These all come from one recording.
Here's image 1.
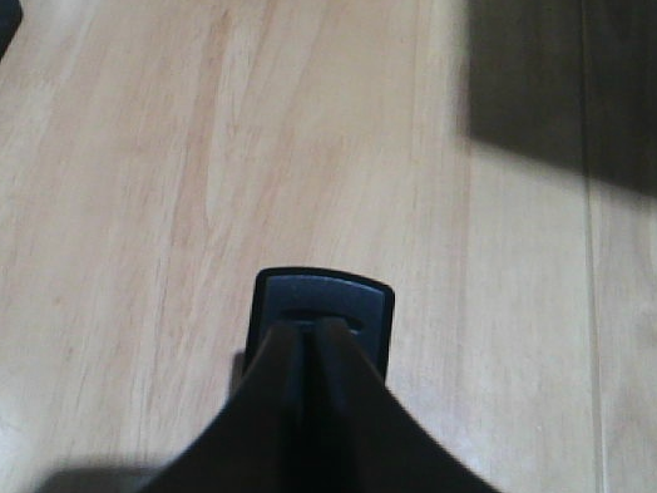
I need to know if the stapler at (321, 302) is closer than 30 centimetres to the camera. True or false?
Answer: True
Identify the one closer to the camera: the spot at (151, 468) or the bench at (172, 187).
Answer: The spot at (151, 468)
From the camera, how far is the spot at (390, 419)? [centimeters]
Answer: About 8.5 centimetres
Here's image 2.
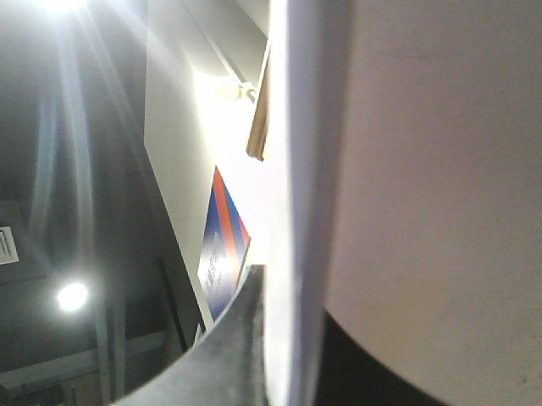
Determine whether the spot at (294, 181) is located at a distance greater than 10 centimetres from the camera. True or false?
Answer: True
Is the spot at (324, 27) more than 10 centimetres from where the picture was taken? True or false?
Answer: True
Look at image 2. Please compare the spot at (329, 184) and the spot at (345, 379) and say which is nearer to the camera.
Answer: The spot at (345, 379)
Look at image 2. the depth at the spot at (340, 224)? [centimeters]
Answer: About 35.6 centimetres
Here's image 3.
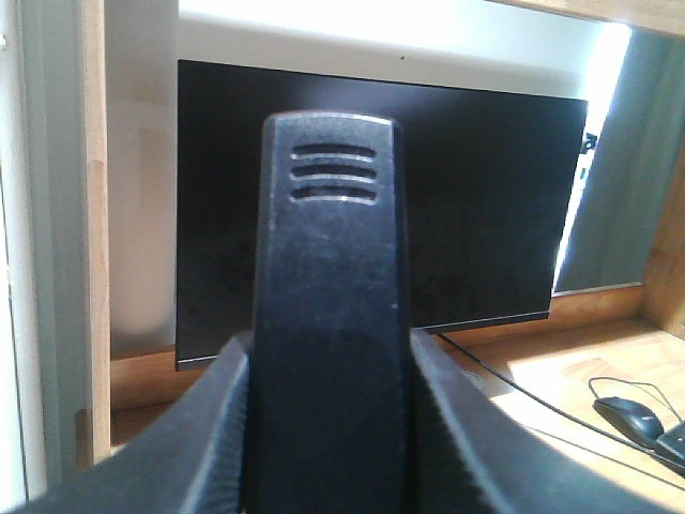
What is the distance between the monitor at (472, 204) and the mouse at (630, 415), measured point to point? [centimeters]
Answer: About 42.3 centimetres
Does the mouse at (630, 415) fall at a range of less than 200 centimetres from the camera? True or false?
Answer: True
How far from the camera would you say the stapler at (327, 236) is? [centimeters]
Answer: About 9.9 centimetres
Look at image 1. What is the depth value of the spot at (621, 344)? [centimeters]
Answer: About 22.8 centimetres
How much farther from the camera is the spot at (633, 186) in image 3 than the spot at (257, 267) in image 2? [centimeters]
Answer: 104.7 centimetres
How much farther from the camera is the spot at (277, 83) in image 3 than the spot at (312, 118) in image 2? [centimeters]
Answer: 29.1 centimetres
